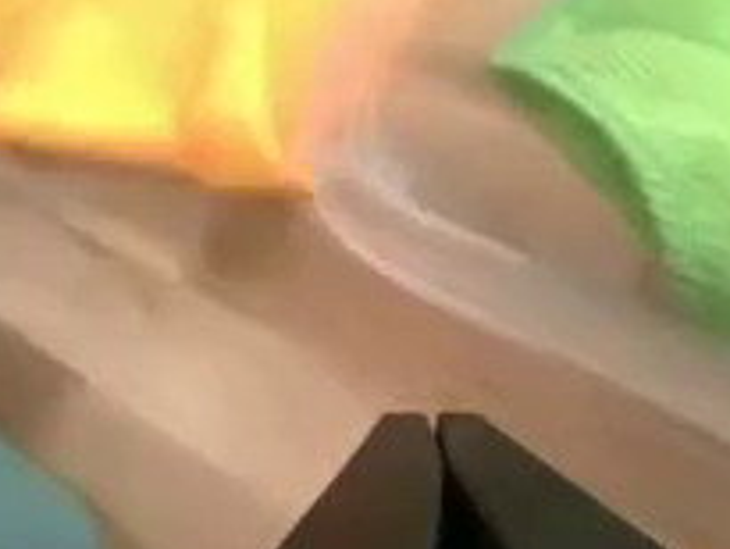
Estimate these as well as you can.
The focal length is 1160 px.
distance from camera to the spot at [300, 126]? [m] 0.372
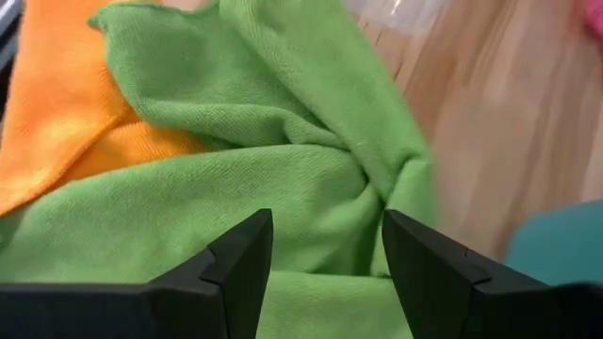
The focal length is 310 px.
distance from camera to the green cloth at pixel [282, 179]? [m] 0.164
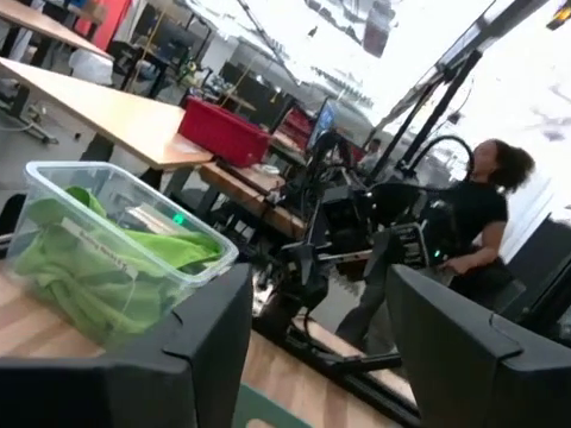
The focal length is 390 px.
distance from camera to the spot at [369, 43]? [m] 4.865
